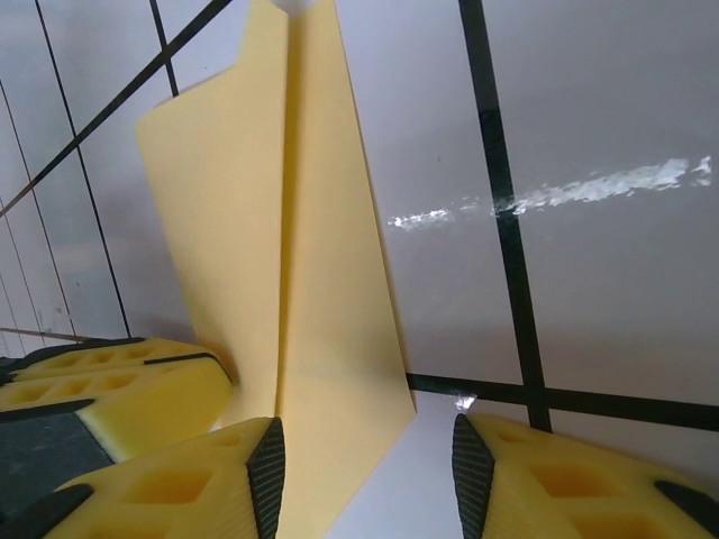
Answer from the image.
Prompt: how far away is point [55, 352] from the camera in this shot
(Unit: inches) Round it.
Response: 6 in

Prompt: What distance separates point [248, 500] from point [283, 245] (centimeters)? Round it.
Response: 7 cm

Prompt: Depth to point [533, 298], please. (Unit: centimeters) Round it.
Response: 8 cm

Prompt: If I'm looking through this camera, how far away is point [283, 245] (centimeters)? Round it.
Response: 12 cm

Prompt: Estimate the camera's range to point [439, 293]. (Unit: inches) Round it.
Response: 4 in

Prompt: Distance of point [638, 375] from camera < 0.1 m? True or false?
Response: true

